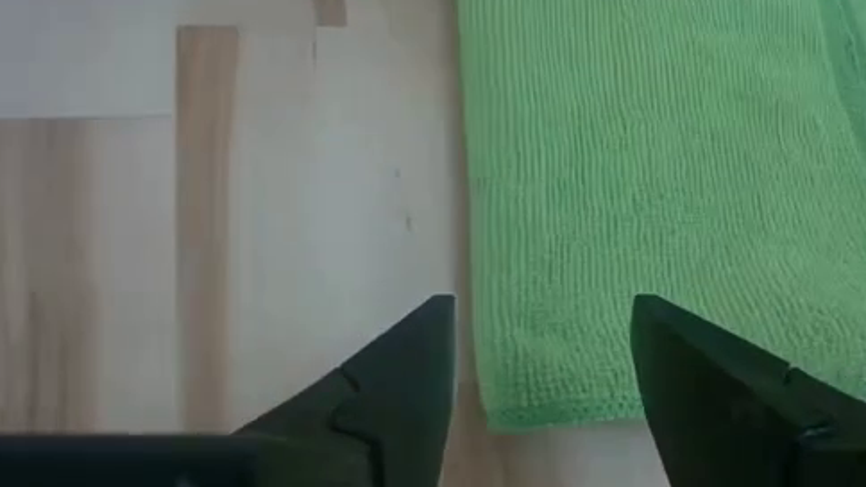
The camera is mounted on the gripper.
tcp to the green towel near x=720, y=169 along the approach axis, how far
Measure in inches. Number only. 2.9
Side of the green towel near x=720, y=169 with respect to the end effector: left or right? right
